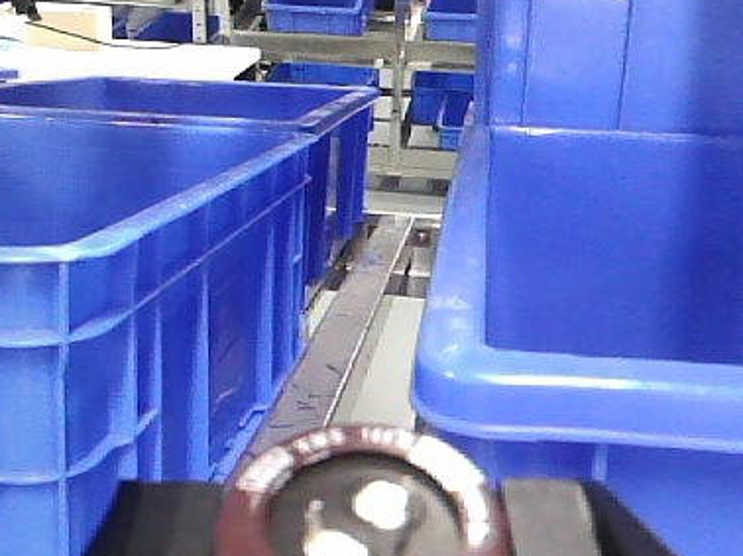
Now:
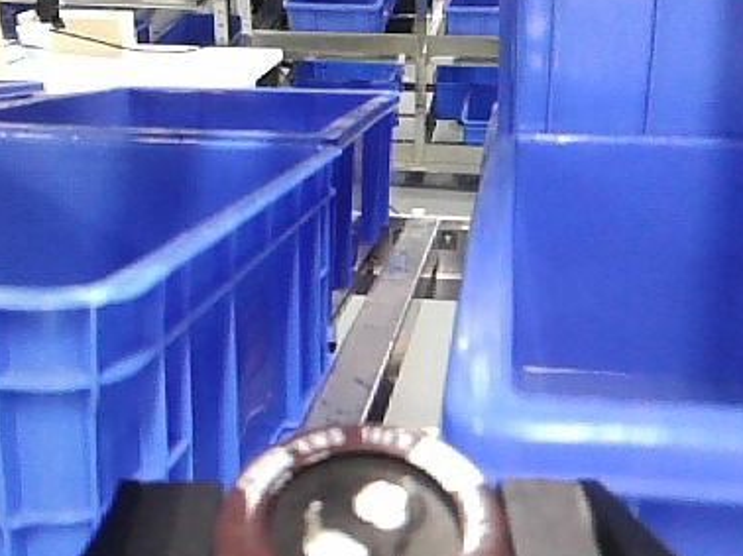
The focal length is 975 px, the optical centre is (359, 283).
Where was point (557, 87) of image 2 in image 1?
[532, 80]
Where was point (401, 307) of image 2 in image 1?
[374, 299]
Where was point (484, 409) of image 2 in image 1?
[455, 362]
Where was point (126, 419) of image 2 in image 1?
[95, 384]
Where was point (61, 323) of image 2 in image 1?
[31, 280]
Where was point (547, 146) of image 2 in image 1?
[522, 137]
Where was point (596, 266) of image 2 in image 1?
[568, 258]
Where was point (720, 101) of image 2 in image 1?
[693, 97]
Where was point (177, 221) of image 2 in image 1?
[151, 204]
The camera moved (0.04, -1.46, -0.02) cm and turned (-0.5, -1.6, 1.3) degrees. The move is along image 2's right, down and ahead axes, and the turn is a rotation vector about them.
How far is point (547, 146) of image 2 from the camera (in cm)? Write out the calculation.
In image 1: (522, 137)
Lens distortion: small
Without the rotation = (522, 137) rotated by (0.5, 1.6, -1.3) degrees = (547, 124)
Shift in y = 124 - 146 = -22 px
Pixels from centre = 124 - 283 = -159 px
Depth = (focal length × move down - pixels from centre × move ahead) / shift = (975 × (-1.46) - (-159) × (-0.02)) / (-22) = (-1423.5 - 3.18) / (-22) = -1426.68 / (-22) = 64.8 cm
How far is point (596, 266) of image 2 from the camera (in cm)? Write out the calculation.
In image 1: (568, 258)
Lens distortion: small
Without the rotation = (568, 258) rotated by (0.5, 1.6, -1.3) degrees = (596, 244)
Shift in y = 244 - 266 = -22 px
Pixels from centre = 244 - 283 = -39 px
Depth = (focal length × move down - pixels from centre × move ahead) / shift = (975 × (-1.46) - (-39) × (-0.02)) / (-22) = (-1423.5 - 0.78) / (-22) = -1424.28 / (-22) = 64.7 cm
